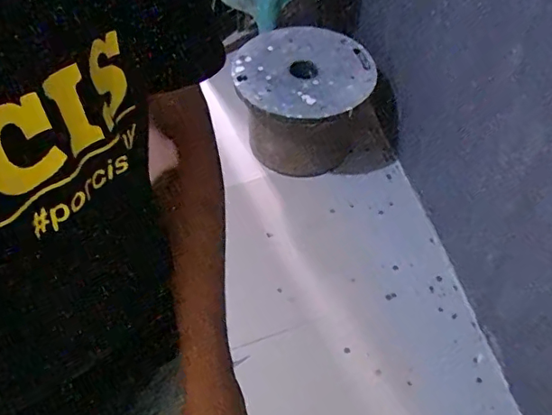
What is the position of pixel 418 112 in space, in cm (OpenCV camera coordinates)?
(47.8, -31.8, 171.6)

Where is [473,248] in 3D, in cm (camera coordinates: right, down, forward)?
(61.5, 12.8, 160.3)

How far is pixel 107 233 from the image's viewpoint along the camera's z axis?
45.9 centimetres

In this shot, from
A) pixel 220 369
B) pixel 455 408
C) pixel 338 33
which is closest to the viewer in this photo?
pixel 220 369

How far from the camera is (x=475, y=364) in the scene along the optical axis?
1.47 meters

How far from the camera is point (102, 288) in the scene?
1.511 feet

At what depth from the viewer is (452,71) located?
59.48 inches

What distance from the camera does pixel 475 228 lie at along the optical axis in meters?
1.58

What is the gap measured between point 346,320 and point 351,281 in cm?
14.1

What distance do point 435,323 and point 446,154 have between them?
532mm

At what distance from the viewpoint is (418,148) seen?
176.6 centimetres

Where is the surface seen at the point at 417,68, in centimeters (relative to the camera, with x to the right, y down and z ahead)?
(45.7, -45.1, 166.2)

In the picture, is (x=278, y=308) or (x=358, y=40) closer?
(x=278, y=308)

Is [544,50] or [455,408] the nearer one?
[544,50]

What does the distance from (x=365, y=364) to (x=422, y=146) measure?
75.4cm

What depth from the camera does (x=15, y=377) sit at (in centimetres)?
43.2

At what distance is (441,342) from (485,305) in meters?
0.19

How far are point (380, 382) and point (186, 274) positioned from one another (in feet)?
3.66

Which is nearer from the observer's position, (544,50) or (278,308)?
(544,50)

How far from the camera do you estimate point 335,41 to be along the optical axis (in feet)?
5.87

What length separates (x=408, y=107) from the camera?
176.9 cm

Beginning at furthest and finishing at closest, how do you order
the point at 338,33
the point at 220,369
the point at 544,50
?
1. the point at 338,33
2. the point at 544,50
3. the point at 220,369

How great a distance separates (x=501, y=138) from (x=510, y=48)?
0.24 m
